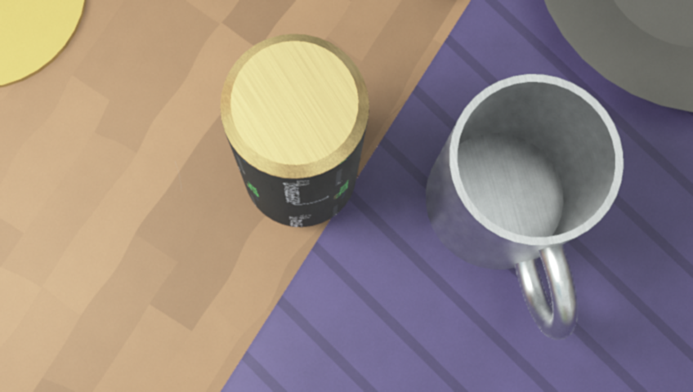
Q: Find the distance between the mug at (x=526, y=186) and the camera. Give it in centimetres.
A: 51 centimeters.
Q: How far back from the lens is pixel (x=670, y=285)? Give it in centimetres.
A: 51 centimeters.
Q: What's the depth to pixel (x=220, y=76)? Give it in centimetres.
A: 52 centimeters.
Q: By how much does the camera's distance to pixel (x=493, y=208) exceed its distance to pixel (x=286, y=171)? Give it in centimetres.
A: 13 centimeters.
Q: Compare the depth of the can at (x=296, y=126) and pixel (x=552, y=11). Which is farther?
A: Pixel (x=552, y=11).
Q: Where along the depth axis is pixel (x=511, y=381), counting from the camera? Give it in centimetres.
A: 50 centimeters.
